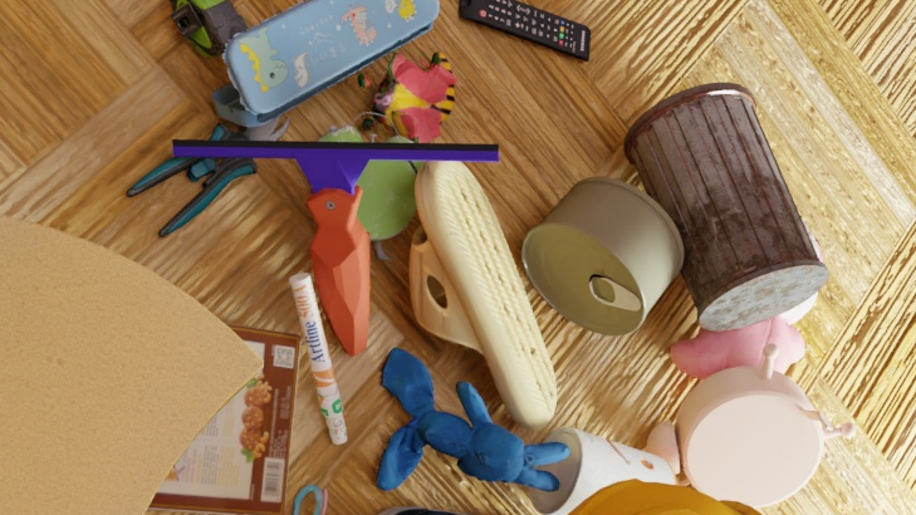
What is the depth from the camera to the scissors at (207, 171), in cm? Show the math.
Opposite edges: (161, 228), (283, 134)
Actual size across the view ≈ 12.2 cm
Apparent size = √((283 − 161)² + (228 − 134)²) = 154 px
Focal length ≈ 1150 px
Distance = focal length × actual size / apparent size = 1150 × 12.2 / 154 = 91.1 cm
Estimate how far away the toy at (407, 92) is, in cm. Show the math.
Opposite edges: (360, 127), (446, 58)
Actual size across the view ≈ 9.5 cm
Apparent size = √((446 − 360)² + (127 − 58)²) = 110 px
Distance = focal length × actual size / apparent size = 1150 × 9.5 / 110 = 99.3 cm
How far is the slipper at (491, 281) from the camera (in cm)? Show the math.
Opposite edges: (435, 162), (527, 428)
Actual size across the view ≈ 24.0 cm
Apparent size = √((527 − 435)² + (428 − 162)²) = 281 px
Distance = focal length × actual size / apparent size = 1150 × 24.0 / 281 = 98.2 cm
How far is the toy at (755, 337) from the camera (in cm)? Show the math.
Opposite edges: (670, 347), (818, 297)
Actual size across the view ≈ 15.5 cm
Apparent size = √((818 − 670)² + (347 − 297)²) = 156 px
Distance = focal length × actual size / apparent size = 1150 × 15.5 / 156 = 114.3 cm
